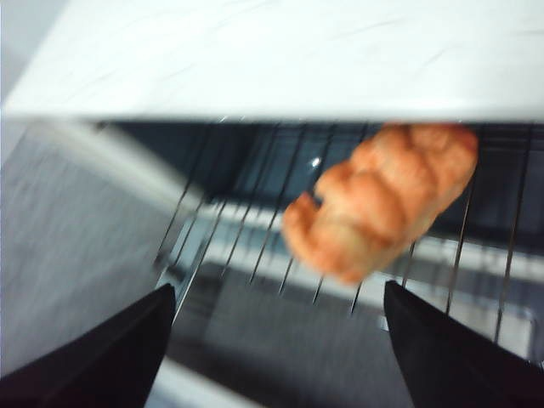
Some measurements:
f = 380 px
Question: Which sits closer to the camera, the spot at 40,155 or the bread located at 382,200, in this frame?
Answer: the bread located at 382,200

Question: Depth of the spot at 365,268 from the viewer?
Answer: 0.19m

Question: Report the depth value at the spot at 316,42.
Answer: 0.12m

